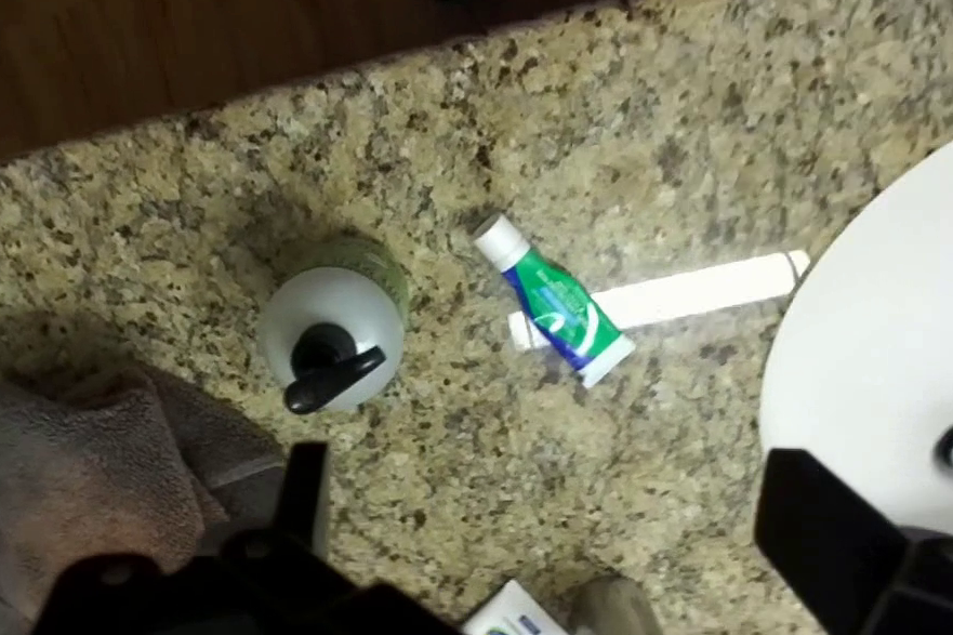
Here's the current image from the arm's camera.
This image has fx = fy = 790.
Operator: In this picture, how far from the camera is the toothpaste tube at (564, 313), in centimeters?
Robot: About 45.6cm.
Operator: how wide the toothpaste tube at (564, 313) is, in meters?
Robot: About 0.033m.
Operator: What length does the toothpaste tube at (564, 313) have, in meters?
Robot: It comes to about 0.116m.
